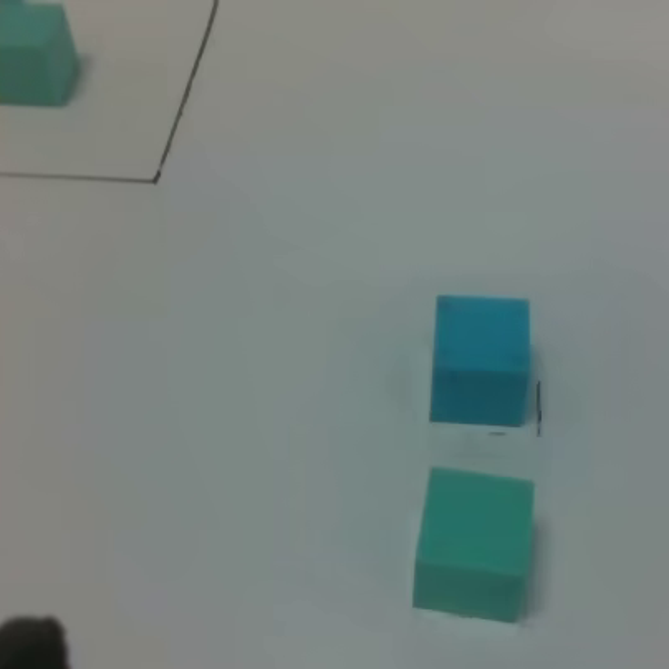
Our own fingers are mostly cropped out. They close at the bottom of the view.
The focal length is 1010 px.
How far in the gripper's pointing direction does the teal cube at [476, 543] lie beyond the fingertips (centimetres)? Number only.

21.6

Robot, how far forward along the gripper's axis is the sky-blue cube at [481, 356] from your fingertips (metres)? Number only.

0.292

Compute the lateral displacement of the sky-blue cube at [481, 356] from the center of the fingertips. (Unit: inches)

right: 1.9

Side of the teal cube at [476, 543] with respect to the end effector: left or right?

right

